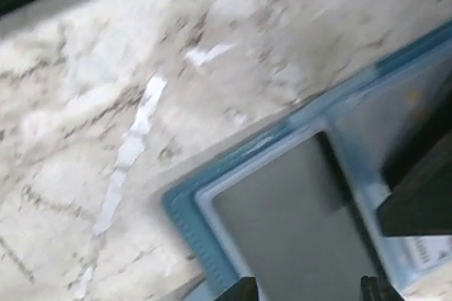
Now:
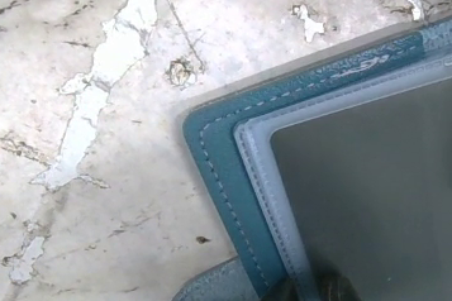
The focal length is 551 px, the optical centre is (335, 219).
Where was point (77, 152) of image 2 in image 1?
[110, 210]
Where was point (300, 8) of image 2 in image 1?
[230, 110]
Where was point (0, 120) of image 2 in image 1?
[67, 197]
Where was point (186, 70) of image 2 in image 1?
[170, 153]
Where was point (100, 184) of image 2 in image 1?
[125, 228]
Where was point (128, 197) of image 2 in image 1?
[142, 235]
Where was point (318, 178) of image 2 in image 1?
[256, 207]
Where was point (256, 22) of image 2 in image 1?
[206, 122]
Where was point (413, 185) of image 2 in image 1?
[316, 204]
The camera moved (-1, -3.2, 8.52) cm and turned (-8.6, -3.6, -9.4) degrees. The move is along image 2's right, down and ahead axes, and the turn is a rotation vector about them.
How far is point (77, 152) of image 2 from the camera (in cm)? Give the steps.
Same point in image 1: (110, 210)
Lens distortion: small
Without the rotation = (110, 210) rotated by (8.6, 3.6, 9.4) degrees = (157, 94)
Disparity in x = 157 - 77 = 80 px
Pixels from centre = 157 - 335 = -178 px
Depth = (focal length · move right - pixels from centre · move ahead) / disparity = (551 · (-1) - (-178) · 8.52) / 80 = (-551 - (-1516.56)) / 80 = 965.56 / 80 = 12.1 cm
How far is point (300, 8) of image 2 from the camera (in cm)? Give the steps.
Same point in image 1: (230, 110)
Lens distortion: small
Without the rotation = (230, 110) rotated by (8.6, 3.6, 9.4) degrees = (288, 9)
Disparity in x = 288 - 300 = -12 px
Pixels from centre = 288 - 335 = -47 px
Depth = (focal length · move right - pixels from centre · move ahead) / disparity = (551 · (-1) - (-47) · 8.52) / (-12) = (-551 - (-400.44)) / (-12) = -150.56 / (-12) = 12.5 cm
